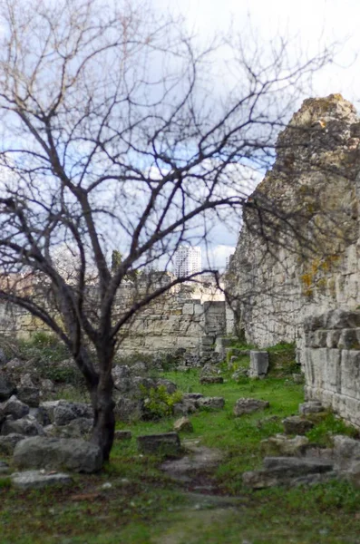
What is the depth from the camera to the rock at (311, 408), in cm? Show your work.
Edge pixels: (298, 411), (323, 407)
Physical size across the view ≈ 36.9 cm
Apparent size = √((323 - 298)² + (411 - 407)²) = 25 px
Focal length ≈ 670 px
Distance from the camera = focal length × physical size / apparent size = 670 × 36.9 / 25 = 988.9 cm
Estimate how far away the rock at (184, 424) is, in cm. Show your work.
Edge pixels: (173, 425), (192, 425)
Physical size across the view ≈ 28.8 cm
Apparent size = 192 - 173 = 19 px
Distance from the camera = focal length × physical size / apparent size = 670 × 28.8 / 19 = 1015.6 cm
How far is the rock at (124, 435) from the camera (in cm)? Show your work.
Edge pixels: (114, 435), (131, 436)
Physical size across the view ≈ 24.2 cm
Apparent size = √((131 - 114)² + (436 - 435)²) = 17 px
Distance from the camera = focal length × physical size / apparent size = 670 × 24.2 / 17 = 953.8 cm
